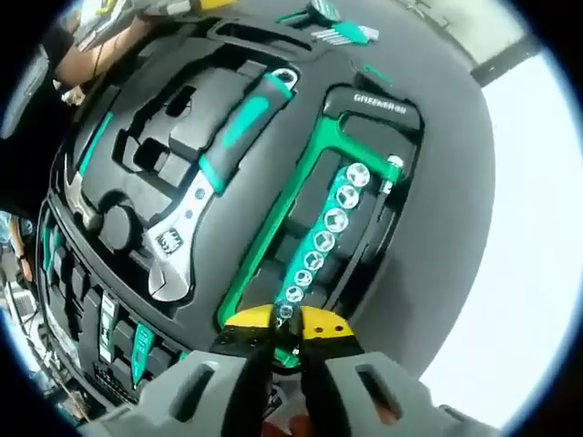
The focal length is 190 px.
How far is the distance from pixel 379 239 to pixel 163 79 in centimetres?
22.7

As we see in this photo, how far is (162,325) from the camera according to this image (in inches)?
4.11

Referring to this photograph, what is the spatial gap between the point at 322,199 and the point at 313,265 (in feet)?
0.144

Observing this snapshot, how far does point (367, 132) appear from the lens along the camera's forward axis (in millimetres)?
133

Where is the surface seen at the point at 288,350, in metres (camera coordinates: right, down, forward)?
(-0.001, 0.100, 0.119)

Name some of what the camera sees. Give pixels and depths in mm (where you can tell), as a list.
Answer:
- table (446, 228): 174 mm
- toolbox (137, 109)

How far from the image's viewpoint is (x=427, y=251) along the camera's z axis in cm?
16.8

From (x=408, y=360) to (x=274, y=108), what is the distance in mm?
313

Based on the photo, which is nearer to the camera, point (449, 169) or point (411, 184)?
point (411, 184)

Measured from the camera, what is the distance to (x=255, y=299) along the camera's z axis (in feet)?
0.386

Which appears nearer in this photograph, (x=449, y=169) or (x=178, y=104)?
(x=178, y=104)

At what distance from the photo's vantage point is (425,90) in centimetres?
18.3

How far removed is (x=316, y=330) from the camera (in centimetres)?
7.8

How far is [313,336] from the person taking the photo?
0.072m

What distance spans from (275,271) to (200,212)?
62mm

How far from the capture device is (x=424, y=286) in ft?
0.545

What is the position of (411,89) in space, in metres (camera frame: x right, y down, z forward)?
(0.165, -0.174, 0.178)
